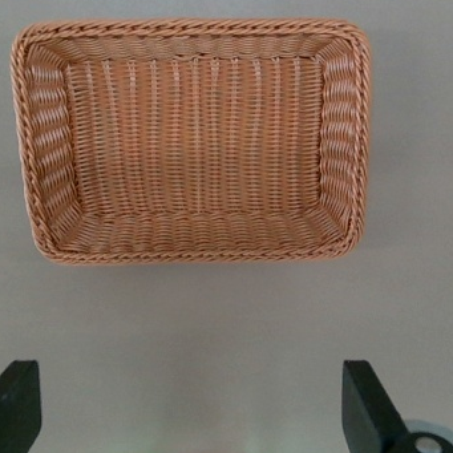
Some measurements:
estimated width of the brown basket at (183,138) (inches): 9.5
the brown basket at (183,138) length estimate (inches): 13.5
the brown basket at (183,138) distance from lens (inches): 22.3
